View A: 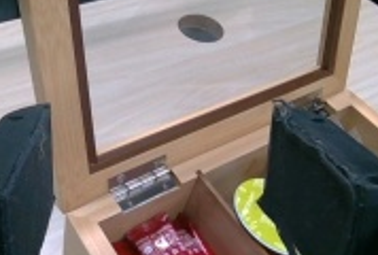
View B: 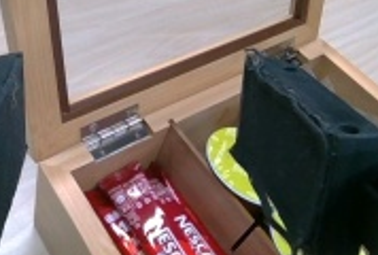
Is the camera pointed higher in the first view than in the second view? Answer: yes
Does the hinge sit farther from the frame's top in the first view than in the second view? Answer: yes
